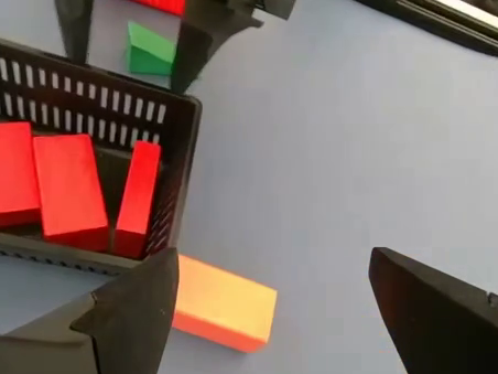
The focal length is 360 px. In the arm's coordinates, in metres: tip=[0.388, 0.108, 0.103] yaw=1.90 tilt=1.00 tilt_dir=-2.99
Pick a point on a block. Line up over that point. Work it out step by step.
Block: pixel (224, 308)
Where the gripper would land: (217, 328)
Error right in the image: about 0.002 m
Error up in the image: about 0.009 m
Image right, in the arm's axes = (cos(yaw), sin(yaw)) = (cos(1.90), sin(1.90)) = (-0.323, 0.946)
Image up, in the arm's axes = (-sin(yaw), cos(yaw)) = (-0.946, -0.323)
Move = error right * image right + error up * image up = 0.002 * (-0.323, 0.946) + 0.009 * (-0.946, -0.323) = (-0.009, -0.001) m
New position = tip + move = (0.388, 0.108) + (-0.009, -0.001) = (0.379, 0.107) m
Distance to move = sqrt((-0.009)^2 + (-0.001)^2) = 0.009 m
Lined up before moving (within 0.02 m)? 0.009 < 0.02, so yes
